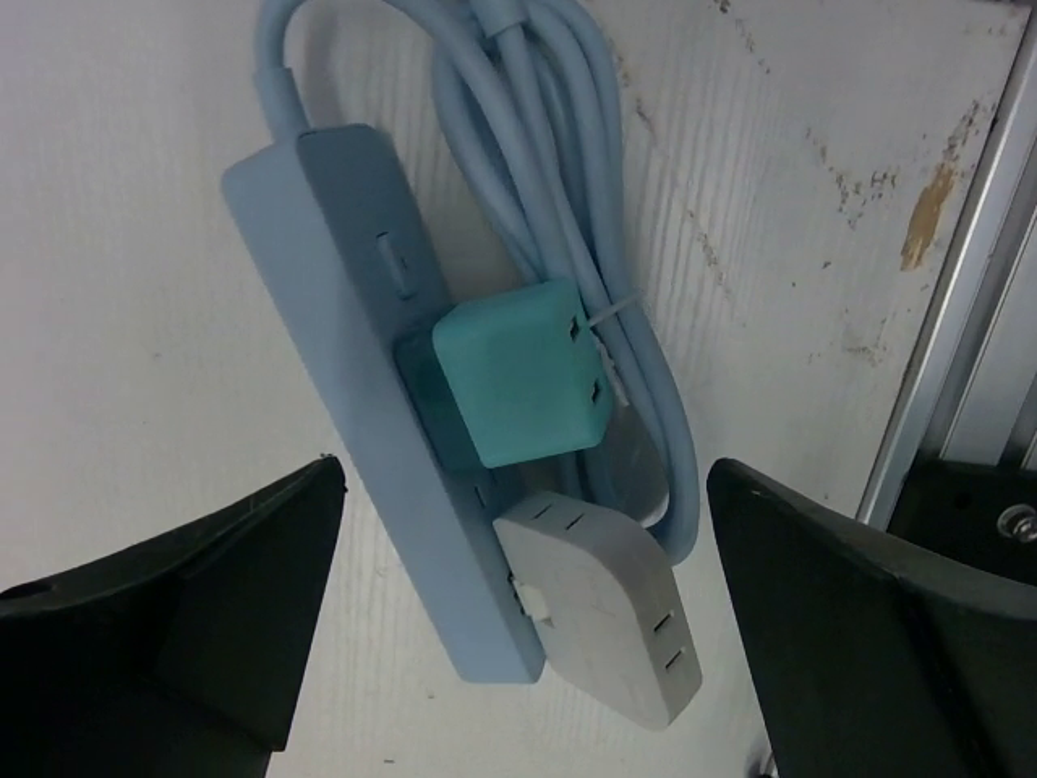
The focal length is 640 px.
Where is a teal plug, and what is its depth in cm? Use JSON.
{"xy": [516, 352], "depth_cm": 14.8}
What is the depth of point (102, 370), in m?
0.213
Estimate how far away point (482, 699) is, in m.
0.266
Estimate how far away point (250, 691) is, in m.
0.103
